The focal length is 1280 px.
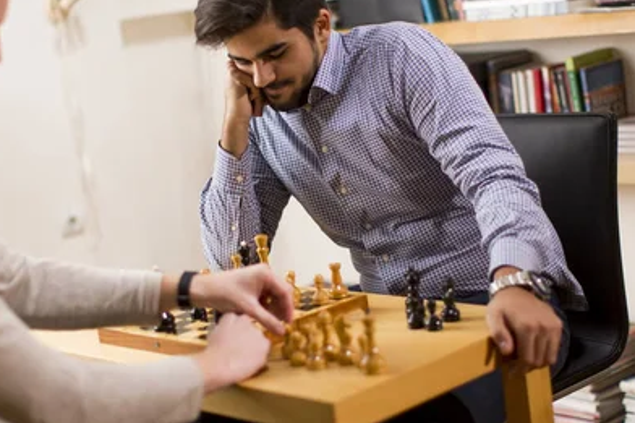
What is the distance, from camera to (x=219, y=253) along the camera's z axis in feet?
8.20

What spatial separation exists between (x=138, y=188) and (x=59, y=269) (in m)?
2.49

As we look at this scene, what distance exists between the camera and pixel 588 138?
2330 mm

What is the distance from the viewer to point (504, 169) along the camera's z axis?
83.7 inches

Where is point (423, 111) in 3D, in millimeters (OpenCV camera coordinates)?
(191, -181, 2313)

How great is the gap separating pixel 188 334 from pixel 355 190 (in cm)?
61

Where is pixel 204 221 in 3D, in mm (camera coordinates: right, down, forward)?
(-222, 19, 2528)

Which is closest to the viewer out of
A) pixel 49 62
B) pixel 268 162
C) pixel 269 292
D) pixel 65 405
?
pixel 65 405

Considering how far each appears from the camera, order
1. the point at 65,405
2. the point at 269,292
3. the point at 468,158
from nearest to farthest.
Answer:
the point at 65,405 → the point at 269,292 → the point at 468,158

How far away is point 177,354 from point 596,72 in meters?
1.71

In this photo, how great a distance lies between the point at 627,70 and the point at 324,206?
117 cm

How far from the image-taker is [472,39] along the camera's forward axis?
3.39 meters

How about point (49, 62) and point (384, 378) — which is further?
point (49, 62)

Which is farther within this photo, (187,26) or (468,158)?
(187,26)

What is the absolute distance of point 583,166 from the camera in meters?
2.34

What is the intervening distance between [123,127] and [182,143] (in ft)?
0.80

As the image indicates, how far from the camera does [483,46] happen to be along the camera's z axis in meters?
3.63

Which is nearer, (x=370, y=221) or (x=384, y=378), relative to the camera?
(x=384, y=378)

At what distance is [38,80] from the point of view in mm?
3947

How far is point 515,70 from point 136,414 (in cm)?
215

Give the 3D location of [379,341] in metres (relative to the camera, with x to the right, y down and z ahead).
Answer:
(0.09, 0.18, 1.80)

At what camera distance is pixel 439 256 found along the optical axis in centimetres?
239

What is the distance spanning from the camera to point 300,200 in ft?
8.48
